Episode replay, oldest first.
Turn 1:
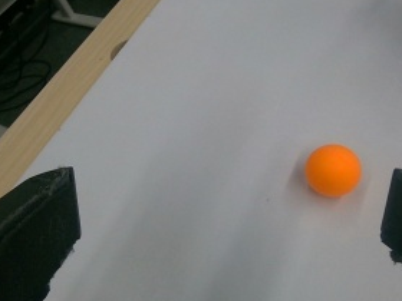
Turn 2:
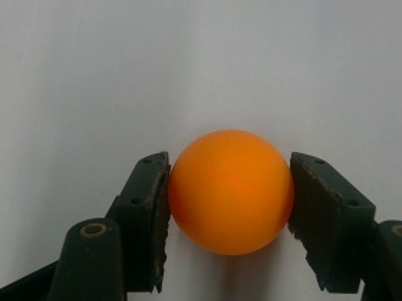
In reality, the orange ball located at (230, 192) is 3.4 centimetres wide.
